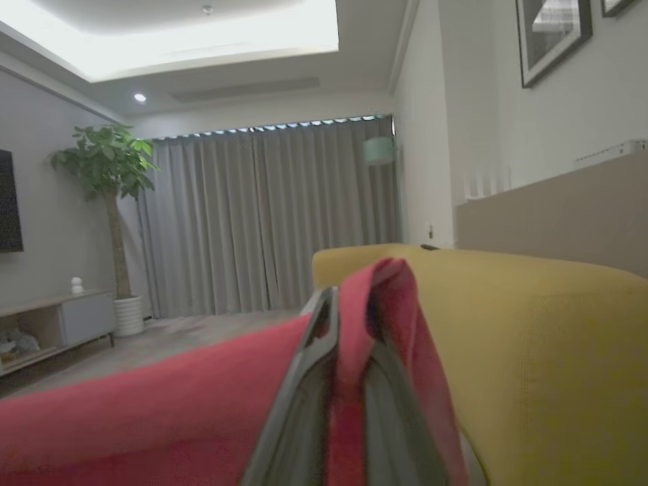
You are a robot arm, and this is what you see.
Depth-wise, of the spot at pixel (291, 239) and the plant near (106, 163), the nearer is the plant near (106, 163).
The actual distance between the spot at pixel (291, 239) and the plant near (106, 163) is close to 6.1 ft.
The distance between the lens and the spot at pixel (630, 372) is 1.5 ft.
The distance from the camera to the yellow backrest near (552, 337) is 1.6 ft.
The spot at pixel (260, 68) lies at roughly 10.7 ft from the camera.
